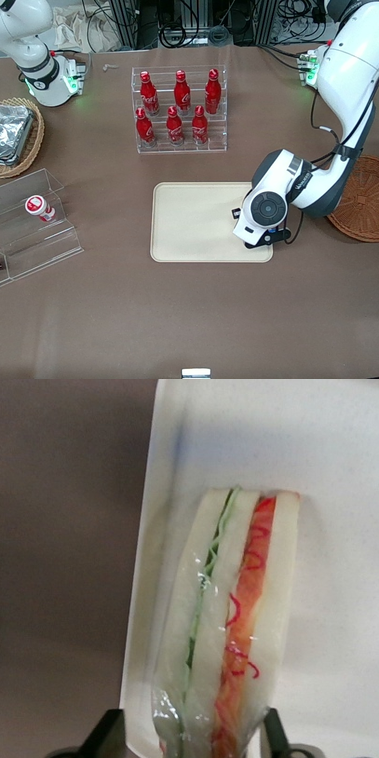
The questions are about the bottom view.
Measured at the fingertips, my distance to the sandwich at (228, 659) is 0.036 meters.
